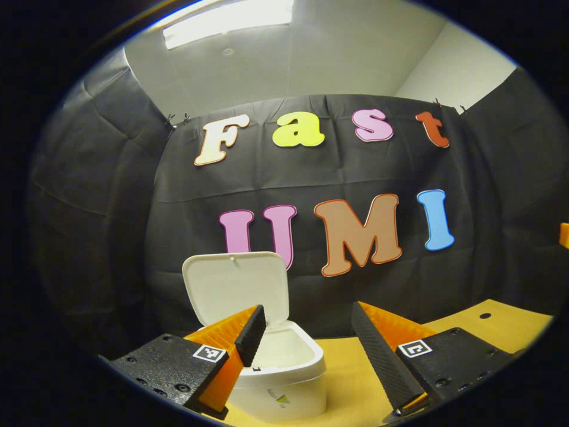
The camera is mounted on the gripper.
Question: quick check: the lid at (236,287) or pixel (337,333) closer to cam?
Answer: the lid at (236,287)

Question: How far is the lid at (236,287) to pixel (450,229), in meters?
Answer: 0.778 meters

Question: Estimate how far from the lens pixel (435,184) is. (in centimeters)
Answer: 57.8 centimeters

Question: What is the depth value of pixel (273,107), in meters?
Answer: 0.824 meters

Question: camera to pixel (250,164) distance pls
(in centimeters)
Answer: 74.7 centimeters

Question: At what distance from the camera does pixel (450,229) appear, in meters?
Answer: 0.524 meters

